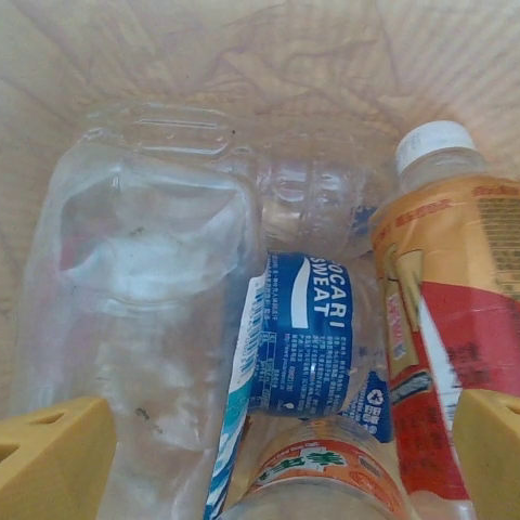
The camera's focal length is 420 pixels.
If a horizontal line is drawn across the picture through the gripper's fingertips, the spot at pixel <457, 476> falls below it.
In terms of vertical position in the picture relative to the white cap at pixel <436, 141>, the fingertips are further down.
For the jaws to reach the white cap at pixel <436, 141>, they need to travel 5.6 cm to the right, 4.3 cm up and 8.7 cm forward.
